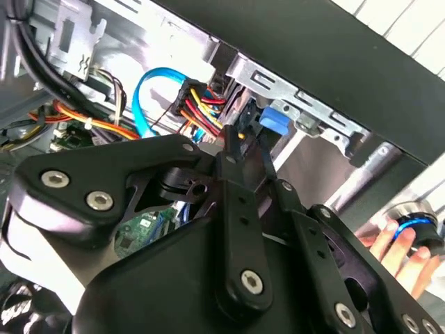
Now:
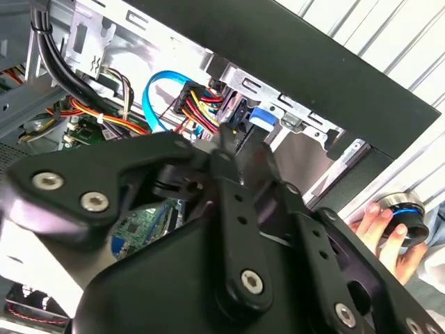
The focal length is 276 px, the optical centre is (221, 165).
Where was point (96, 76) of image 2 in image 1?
[84, 78]
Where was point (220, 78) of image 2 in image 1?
[226, 72]
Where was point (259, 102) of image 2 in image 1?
[272, 100]
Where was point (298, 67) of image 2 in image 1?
[320, 57]
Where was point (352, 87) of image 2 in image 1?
[383, 81]
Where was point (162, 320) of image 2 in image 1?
on the gripper
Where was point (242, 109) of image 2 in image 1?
[249, 111]
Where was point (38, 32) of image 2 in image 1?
[13, 22]
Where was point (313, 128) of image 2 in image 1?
[334, 131]
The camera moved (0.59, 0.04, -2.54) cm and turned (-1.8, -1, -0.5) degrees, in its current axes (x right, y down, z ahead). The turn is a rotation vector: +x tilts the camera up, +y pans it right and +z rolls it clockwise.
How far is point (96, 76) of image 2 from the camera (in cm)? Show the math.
Same point in image 1: (84, 78)
Lens distortion: small
With the camera's turn undone = (84, 78) rotated by (1.8, 1, 0.5) degrees = (89, 68)
Disparity in y = 68 - 76 = -8 px, too small to triangulate
Estimated depth ≈ 26.7 cm
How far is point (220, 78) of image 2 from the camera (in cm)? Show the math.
Same point in image 1: (226, 72)
Lens distortion: small
With the camera's turn undone = (226, 72) rotated by (1.8, 1, 0.5) degrees = (232, 62)
Disparity in y = 62 - 78 = -16 px
Pixels from centre = 62 - 165 = -103 px
Depth = (focal length × move down - pixels from centre × move ahead) / disparity = (276 × 0.04 - (-103) × (-2.54)) / (-16) = (11.04 - 261.62) / (-16) = -250.58 / (-16) = 15.7 cm
